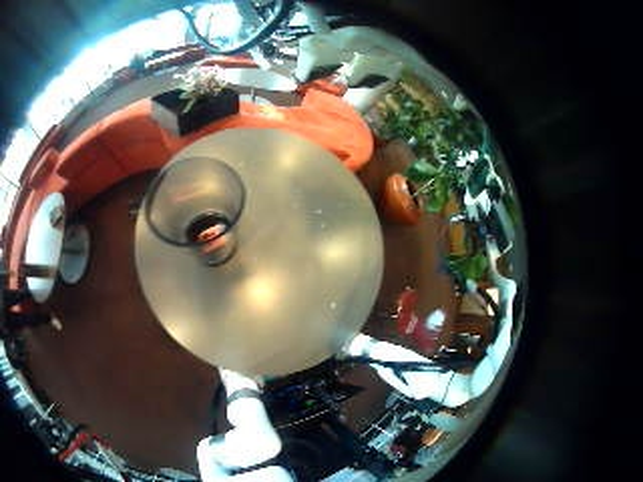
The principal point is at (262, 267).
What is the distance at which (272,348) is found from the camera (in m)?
0.404

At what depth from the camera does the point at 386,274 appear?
148.5cm

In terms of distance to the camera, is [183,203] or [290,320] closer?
[183,203]

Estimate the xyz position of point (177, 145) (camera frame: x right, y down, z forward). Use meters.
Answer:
(-0.462, -0.679, 0.615)

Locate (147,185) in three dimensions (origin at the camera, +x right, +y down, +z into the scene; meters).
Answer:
(-1.091, -0.790, 1.112)

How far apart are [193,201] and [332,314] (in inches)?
19.47

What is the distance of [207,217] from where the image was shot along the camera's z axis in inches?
11.83

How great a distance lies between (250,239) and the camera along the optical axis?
41.5 cm

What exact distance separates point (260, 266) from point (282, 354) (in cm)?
27.3

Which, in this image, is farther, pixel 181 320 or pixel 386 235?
pixel 386 235

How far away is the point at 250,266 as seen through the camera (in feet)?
1.344

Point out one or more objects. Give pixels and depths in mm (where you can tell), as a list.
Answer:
- round table [302,282]: 439 mm
- glass vase [195,211]
- long sofa [141,131]

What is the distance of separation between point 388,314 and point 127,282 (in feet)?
9.170

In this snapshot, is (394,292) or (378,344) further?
(394,292)

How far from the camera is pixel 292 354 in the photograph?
0.415 meters

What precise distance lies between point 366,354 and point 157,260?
713 millimetres

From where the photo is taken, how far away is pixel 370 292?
1.639 ft

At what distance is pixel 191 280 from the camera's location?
0.373 m
